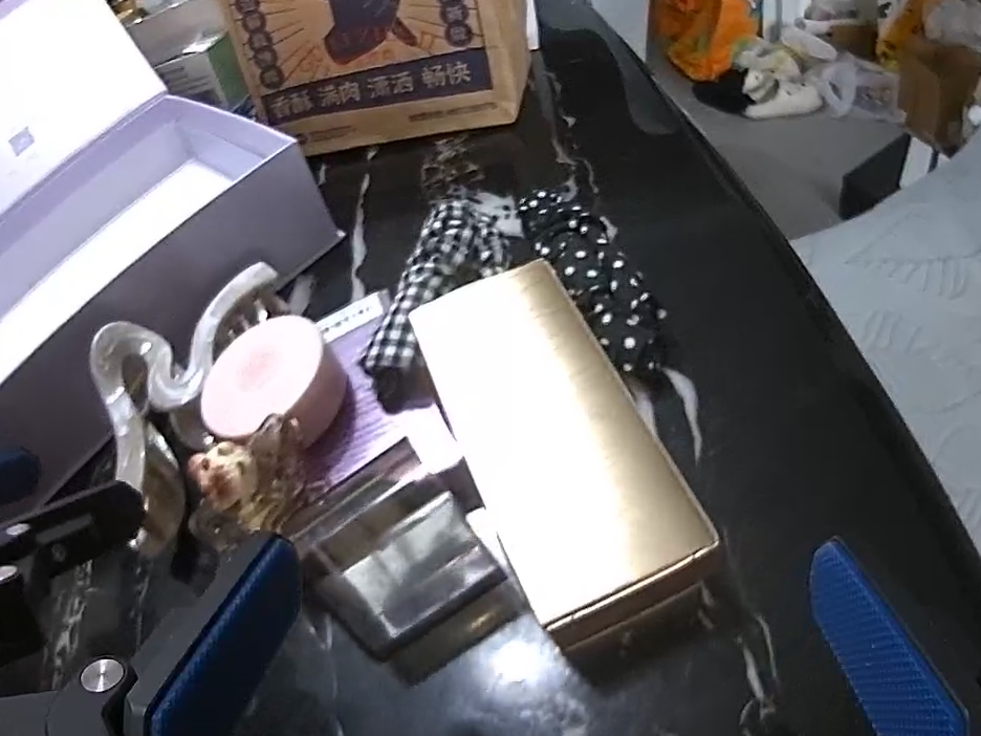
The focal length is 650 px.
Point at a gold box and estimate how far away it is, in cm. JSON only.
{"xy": [570, 440], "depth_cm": 15.7}
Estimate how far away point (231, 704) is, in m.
0.08
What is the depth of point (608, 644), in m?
0.16
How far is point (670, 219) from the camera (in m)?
0.27
